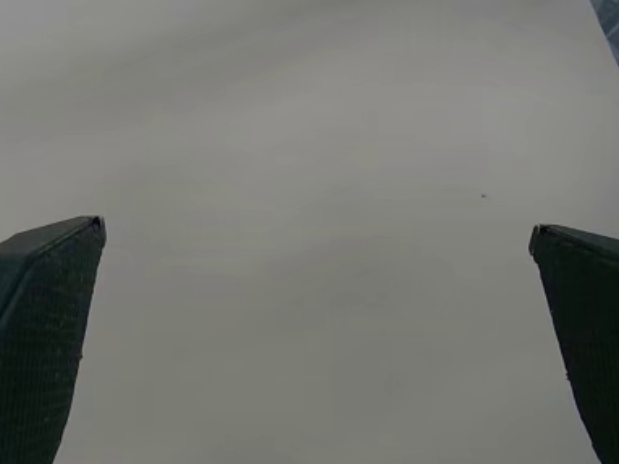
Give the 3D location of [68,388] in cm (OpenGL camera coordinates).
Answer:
(-3.2, -2.1, -8.4)

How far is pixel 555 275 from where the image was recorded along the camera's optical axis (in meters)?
0.096

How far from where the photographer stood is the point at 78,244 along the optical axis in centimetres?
8.9

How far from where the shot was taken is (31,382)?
70mm

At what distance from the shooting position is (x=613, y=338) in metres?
0.082

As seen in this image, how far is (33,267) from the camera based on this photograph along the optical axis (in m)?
0.073

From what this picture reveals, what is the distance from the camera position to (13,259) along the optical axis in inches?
2.90

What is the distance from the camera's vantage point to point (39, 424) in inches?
2.86

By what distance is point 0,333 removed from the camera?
6.3 centimetres

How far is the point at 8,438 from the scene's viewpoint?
0.214 ft

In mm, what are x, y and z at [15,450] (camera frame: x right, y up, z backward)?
(-31, -23, -67)
